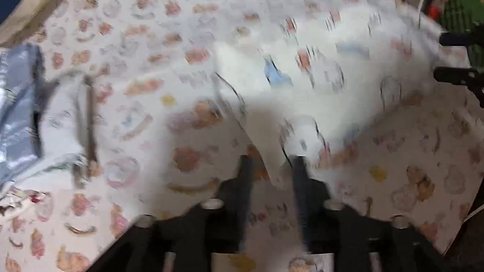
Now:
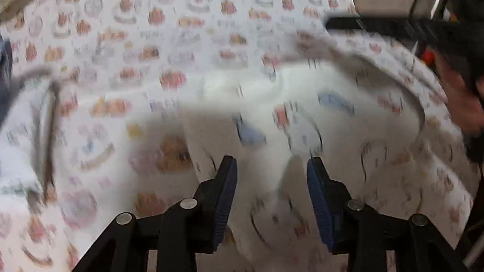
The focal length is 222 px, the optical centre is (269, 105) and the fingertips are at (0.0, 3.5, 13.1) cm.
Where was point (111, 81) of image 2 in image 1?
[140, 67]
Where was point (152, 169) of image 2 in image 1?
[188, 127]
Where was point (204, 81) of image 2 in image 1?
[226, 52]
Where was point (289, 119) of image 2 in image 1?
[310, 62]
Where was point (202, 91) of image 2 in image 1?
[226, 59]
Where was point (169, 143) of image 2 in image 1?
[201, 105]
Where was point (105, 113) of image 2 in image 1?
[139, 92]
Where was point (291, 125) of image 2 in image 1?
[312, 66]
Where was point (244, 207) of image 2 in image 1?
[275, 134]
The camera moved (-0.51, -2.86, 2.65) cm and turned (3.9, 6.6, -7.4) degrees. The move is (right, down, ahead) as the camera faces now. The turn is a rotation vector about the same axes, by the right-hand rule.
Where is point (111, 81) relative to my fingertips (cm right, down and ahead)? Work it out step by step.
Match in image 1: (140, 67)
Lens distortion: too large to triangulate
Estimated depth: about 20.8 cm
Right of the camera: about -18.3 cm
Down from the camera: about -2.7 cm
From the fingertips = (right, down, depth) - fingertips = (-18.3, -2.7, 20.8) - (0.0, 3.5, 13.1) = (-18.3, -6.2, 7.7) cm
Between the fingers? no
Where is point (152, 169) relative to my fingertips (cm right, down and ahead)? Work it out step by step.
Match in image 1: (188, 127)
Lens distortion: too large to triangulate
Estimated depth: about 15.2 cm
Right of the camera: about -9.2 cm
Down from the camera: about 5.0 cm
From the fingertips = (right, down, depth) - fingertips = (-9.2, 5.0, 15.2) - (0.0, 3.5, 13.1) = (-9.2, 1.5, 2.1) cm
Between the fingers? no
